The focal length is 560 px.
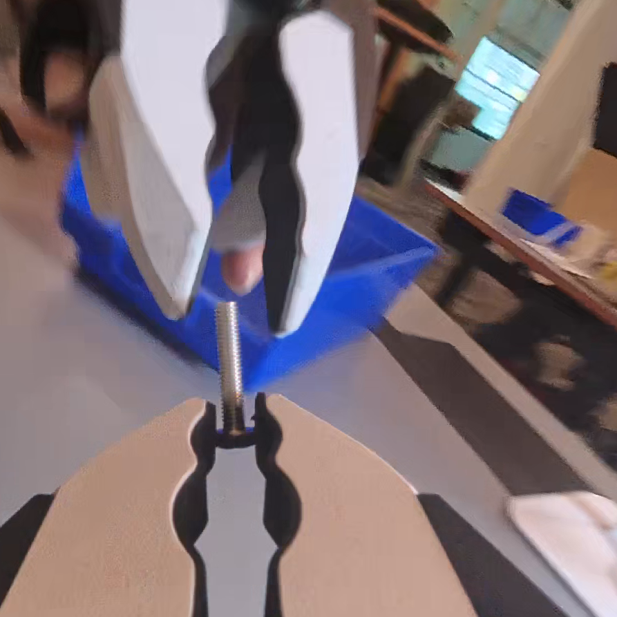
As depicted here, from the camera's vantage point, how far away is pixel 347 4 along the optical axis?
19.4 centimetres

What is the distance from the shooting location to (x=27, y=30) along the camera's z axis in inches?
6.55

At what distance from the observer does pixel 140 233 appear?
13.3cm

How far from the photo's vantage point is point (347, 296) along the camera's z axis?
43.3 centimetres

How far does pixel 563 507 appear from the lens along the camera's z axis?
1.515 feet

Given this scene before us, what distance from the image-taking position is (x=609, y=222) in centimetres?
211.5

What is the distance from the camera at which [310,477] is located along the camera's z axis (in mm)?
96

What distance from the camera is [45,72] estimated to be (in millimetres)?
164

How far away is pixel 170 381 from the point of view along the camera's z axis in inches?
14.61
